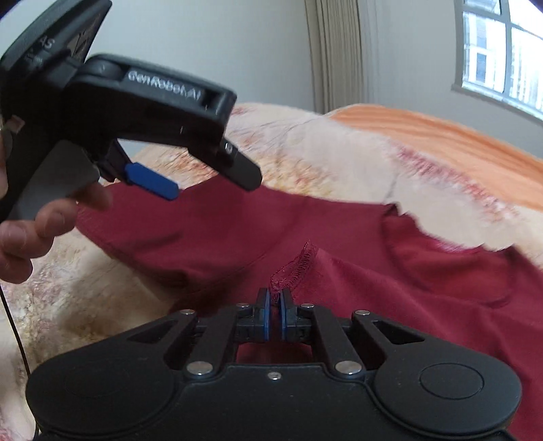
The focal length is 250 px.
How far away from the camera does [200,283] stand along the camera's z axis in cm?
22.0

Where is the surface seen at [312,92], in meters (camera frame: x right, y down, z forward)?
(0.353, -1.328, 2.105)

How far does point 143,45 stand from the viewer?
885 millimetres

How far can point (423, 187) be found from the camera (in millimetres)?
283

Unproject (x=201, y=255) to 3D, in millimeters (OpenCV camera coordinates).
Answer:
(-73, 21, 247)

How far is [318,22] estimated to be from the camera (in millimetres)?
1641

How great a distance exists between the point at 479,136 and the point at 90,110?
46.93 inches

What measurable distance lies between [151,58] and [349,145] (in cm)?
121.8

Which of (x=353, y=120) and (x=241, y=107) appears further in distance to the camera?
(x=353, y=120)

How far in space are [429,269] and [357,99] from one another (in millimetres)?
2229

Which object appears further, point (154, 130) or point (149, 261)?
point (149, 261)

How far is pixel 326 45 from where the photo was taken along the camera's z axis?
1.767 meters

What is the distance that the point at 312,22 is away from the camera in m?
1.675

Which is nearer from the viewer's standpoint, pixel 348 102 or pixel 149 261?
pixel 149 261

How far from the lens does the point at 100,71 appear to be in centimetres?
7.0

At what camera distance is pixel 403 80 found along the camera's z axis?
5.467ft

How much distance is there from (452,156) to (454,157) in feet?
0.043
